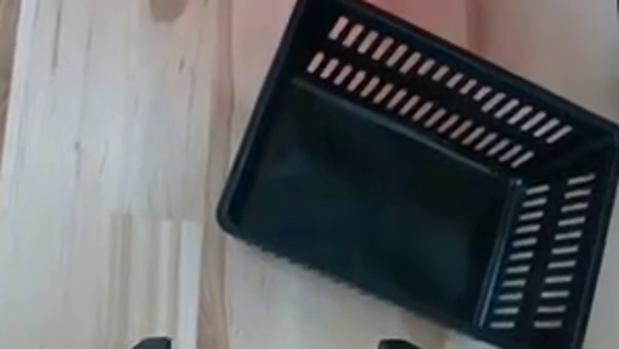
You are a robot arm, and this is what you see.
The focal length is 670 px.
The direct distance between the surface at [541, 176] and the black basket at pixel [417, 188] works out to 5.9cm.
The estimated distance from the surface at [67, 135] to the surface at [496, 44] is 22.8cm.
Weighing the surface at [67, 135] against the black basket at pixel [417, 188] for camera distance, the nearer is the surface at [67, 135].
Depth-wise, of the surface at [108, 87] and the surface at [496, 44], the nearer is the surface at [108, 87].
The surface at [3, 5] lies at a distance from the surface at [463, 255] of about 24.4cm.
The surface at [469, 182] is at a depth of 34.5cm.
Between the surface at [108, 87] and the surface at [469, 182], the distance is 18.1cm.
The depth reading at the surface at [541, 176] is 33.8cm.
